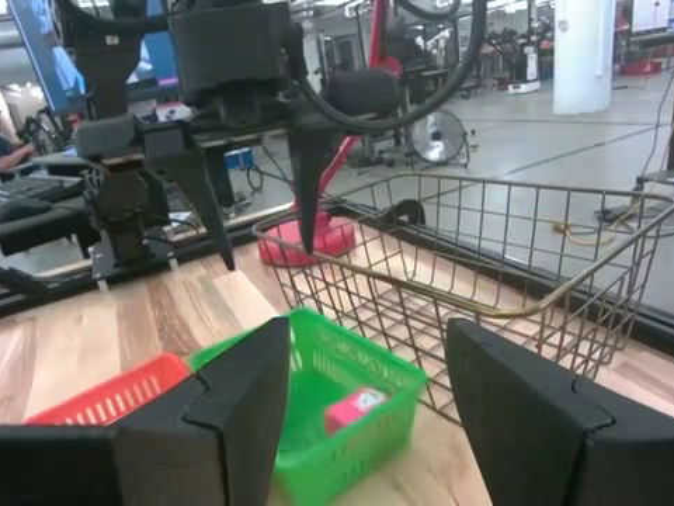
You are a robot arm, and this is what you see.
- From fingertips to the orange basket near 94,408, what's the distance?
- 302 mm, roughly.
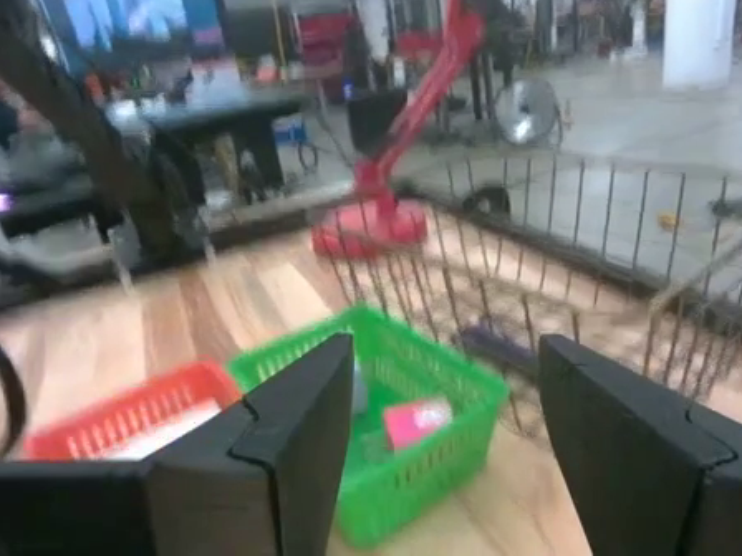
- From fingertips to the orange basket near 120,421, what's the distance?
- 296 mm, roughly.
